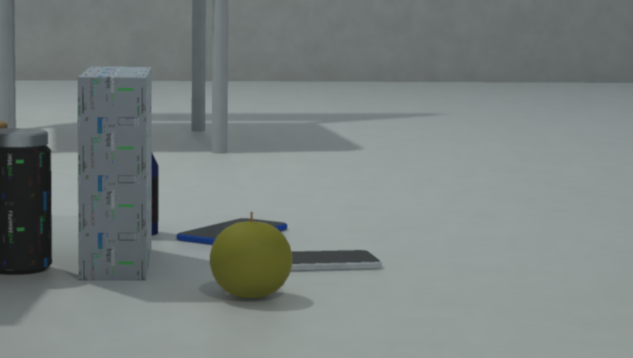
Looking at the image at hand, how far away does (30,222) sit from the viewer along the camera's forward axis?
4.941ft

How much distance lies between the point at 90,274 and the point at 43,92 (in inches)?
98.86

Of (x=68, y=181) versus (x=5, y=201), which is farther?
(x=68, y=181)

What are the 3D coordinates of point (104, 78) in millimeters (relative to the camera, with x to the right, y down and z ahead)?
(-213, -101, 1465)

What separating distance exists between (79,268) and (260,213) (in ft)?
1.580

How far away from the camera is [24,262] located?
150.8 centimetres

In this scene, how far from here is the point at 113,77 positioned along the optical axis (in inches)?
57.71

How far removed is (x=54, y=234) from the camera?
1756mm

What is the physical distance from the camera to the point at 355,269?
1.569 metres

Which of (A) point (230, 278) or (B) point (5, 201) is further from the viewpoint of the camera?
(B) point (5, 201)

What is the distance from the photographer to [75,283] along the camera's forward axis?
4.852 feet

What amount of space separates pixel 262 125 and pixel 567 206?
1.182 metres

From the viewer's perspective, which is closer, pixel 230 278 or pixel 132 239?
pixel 230 278

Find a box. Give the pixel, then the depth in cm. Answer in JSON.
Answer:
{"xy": [114, 173], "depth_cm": 147.8}

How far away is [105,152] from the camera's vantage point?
1.475 meters

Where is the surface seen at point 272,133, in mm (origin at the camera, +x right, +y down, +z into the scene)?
(-90, -91, 2951)

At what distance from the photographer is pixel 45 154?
151.2 centimetres

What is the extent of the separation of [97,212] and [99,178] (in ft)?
0.113
